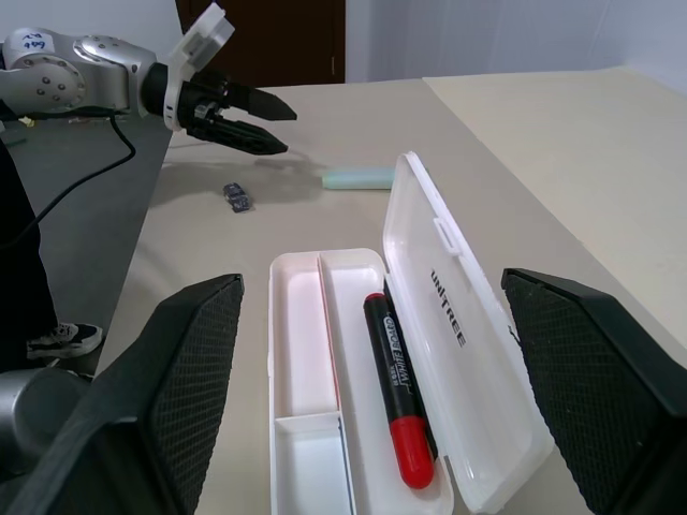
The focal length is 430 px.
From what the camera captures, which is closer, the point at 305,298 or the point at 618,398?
the point at 618,398

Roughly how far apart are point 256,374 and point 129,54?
0.31 meters

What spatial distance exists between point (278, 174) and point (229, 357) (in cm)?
37.7

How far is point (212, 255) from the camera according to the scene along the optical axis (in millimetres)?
344

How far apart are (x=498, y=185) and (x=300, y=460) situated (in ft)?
1.12

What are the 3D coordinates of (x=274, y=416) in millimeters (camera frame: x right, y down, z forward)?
(-35, 88, 231)

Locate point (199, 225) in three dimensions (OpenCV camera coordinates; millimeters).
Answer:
(-124, -28, 377)

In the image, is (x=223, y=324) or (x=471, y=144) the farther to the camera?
(x=471, y=144)

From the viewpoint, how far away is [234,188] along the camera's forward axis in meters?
0.40

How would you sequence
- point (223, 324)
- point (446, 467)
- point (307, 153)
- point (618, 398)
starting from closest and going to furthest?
1. point (618, 398)
2. point (223, 324)
3. point (446, 467)
4. point (307, 153)

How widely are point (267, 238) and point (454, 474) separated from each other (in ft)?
0.76

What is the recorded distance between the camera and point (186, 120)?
0.38 m

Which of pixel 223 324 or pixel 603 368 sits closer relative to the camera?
pixel 603 368

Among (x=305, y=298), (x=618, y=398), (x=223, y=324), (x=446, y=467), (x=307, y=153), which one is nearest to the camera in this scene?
(x=618, y=398)

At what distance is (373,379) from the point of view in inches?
9.93

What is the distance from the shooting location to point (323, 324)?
0.29m

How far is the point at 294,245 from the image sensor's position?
0.35m

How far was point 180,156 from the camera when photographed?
0.48 m

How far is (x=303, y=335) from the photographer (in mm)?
280

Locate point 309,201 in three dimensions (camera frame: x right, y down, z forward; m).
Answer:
(-0.028, -0.054, 0.408)

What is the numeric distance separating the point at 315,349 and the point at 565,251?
229 mm

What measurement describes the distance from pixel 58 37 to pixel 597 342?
0.44 meters

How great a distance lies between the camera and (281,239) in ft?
1.18
